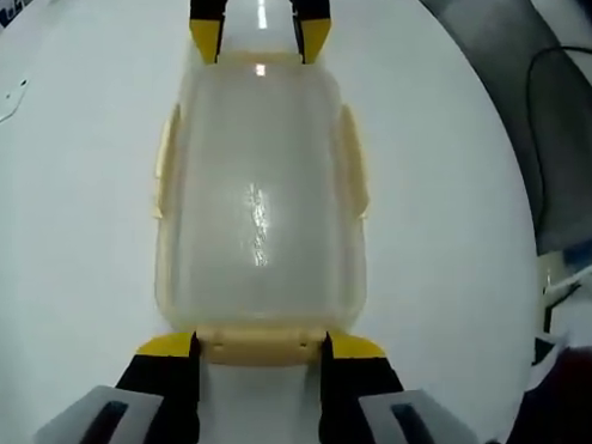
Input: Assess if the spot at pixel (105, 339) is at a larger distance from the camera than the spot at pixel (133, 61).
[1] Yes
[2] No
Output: 2
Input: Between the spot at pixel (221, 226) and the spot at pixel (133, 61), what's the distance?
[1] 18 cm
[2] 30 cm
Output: 1
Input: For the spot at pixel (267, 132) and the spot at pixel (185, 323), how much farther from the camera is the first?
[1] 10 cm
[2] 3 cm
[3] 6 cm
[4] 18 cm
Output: 2
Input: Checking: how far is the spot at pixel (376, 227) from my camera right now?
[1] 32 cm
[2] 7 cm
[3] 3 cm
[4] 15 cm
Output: 4
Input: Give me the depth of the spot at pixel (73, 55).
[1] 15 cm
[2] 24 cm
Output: 1
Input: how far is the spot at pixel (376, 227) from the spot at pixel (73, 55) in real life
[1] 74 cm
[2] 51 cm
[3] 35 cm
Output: 3
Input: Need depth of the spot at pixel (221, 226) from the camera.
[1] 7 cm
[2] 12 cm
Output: 2
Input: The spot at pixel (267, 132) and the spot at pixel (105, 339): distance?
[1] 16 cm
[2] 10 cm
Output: 1
